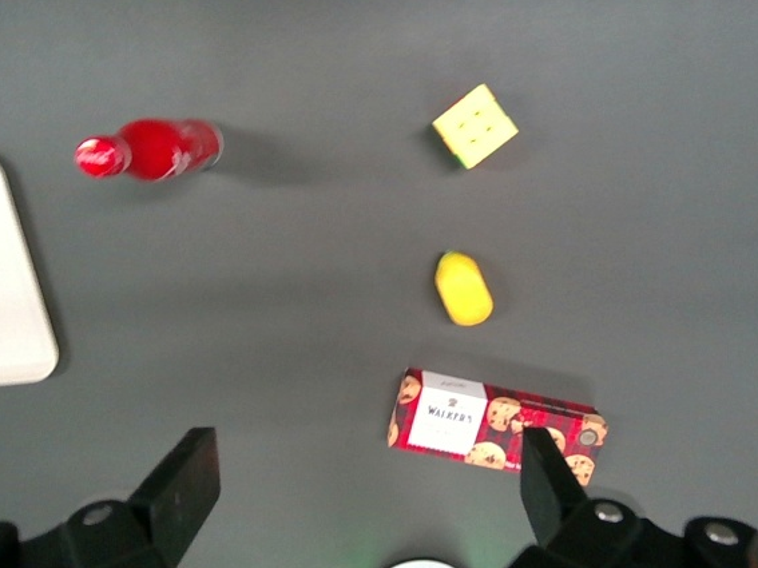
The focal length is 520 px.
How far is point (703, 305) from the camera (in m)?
0.592
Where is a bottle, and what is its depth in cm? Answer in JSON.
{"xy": [151, 149], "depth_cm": 41.2}
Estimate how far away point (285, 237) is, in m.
0.562
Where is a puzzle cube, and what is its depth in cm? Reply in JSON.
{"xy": [475, 126], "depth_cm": 48.3}
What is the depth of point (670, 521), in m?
0.670
